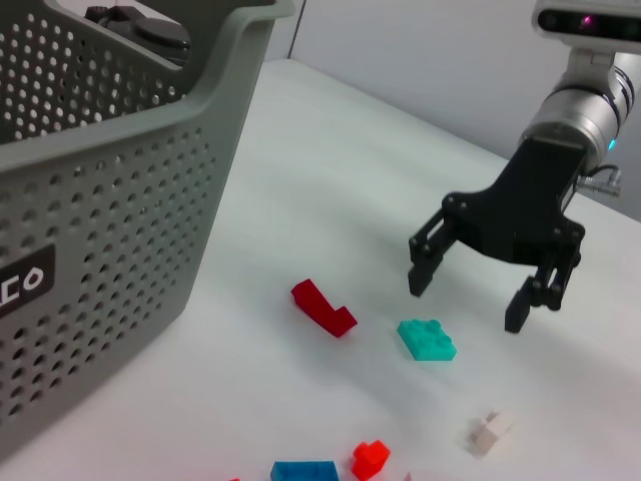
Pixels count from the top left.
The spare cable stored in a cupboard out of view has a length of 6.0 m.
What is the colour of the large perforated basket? The large perforated basket is grey.
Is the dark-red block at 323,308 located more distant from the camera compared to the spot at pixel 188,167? yes
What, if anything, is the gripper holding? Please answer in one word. Nothing
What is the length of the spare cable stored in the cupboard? The spare cable has a length of 6.0 m.
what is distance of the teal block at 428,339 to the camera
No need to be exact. 430 mm
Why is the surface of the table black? The surface of the table is not black; it is white.
